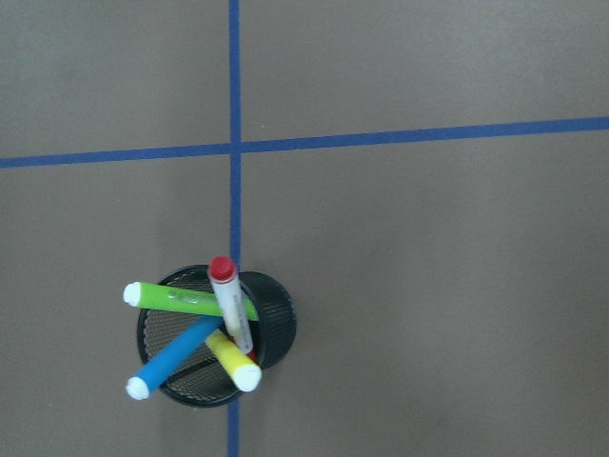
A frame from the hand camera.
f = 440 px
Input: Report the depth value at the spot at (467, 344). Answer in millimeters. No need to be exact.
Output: 338
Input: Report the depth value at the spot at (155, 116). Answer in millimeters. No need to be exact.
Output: 419
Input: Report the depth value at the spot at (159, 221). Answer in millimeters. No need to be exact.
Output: 408
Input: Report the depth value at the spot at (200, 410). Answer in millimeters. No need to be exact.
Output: 382
